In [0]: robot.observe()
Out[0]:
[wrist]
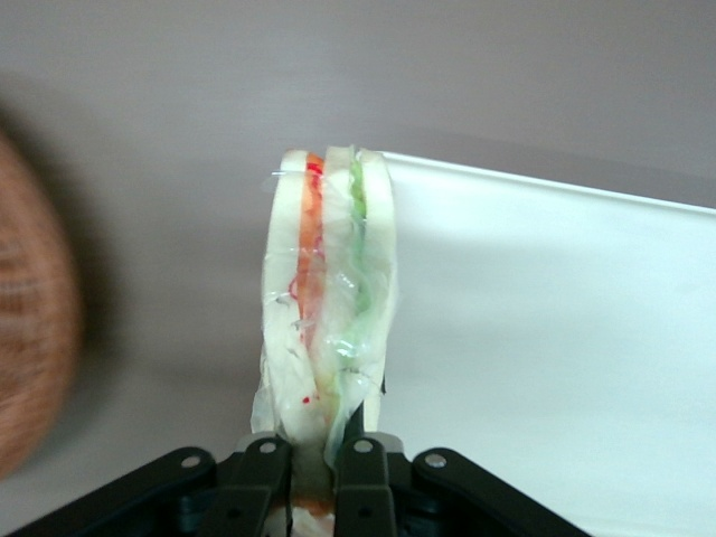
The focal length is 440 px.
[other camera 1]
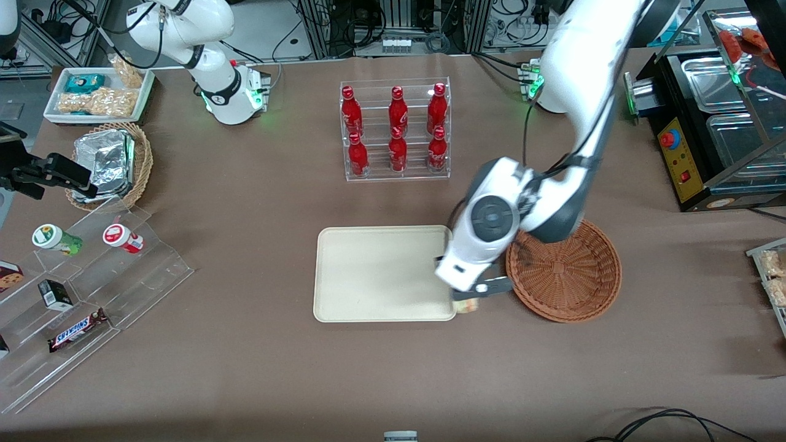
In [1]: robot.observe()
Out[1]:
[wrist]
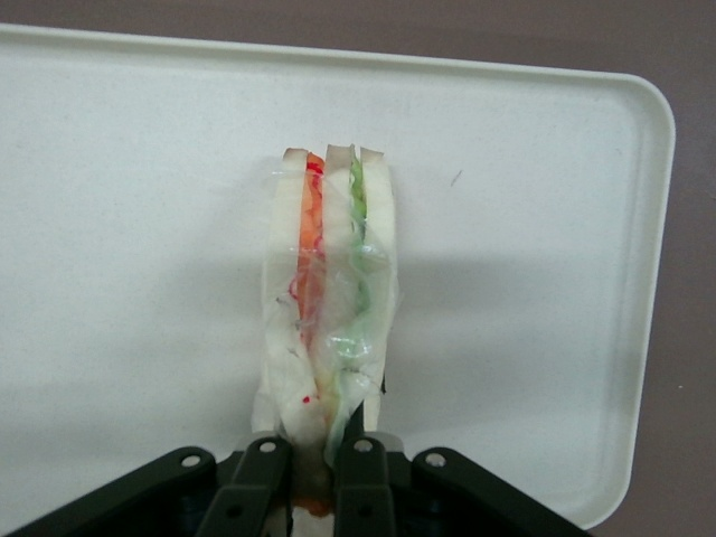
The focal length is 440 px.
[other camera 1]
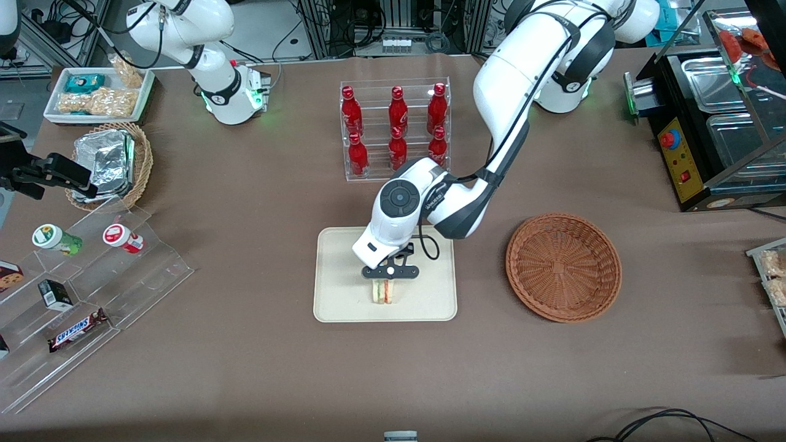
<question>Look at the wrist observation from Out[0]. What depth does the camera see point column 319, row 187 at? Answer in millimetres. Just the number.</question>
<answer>162</answer>
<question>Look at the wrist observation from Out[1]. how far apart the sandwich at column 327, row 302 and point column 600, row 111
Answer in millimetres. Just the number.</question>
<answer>196</answer>
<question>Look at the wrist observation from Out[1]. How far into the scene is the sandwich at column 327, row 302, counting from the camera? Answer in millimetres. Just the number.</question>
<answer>141</answer>
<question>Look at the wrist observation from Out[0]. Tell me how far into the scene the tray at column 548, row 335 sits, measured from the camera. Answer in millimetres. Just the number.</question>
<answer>305</answer>
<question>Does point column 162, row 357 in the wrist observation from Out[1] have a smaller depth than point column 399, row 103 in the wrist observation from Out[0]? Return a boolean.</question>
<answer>True</answer>
